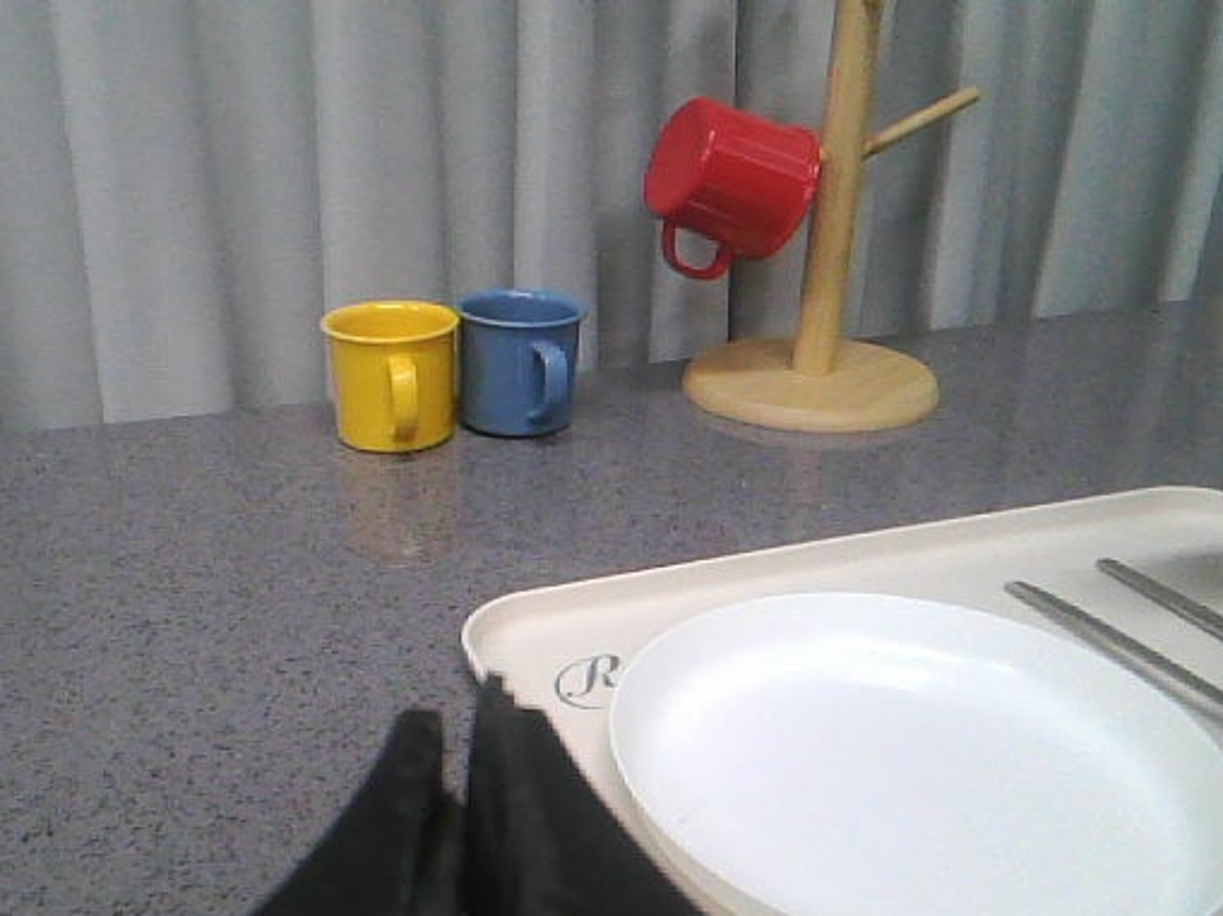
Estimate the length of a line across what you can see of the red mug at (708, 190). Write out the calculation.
Real size ≈ 8.9 cm
Edges: (647, 172), (801, 218)
Apparent size = √((801 − 647)² + (218 − 172)²) = 161 px
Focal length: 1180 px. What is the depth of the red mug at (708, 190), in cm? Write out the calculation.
Depth = focal length × real size / apparent size = 1180 × 8.9 / 161 = 65.2 cm
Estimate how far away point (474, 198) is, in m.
0.716
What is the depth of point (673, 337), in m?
0.785
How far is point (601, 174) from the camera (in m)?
0.729
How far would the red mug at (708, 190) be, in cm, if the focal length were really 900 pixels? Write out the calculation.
Depth = focal length × real size / apparent size = 900 × 8.9 / 161 = 49.8 cm
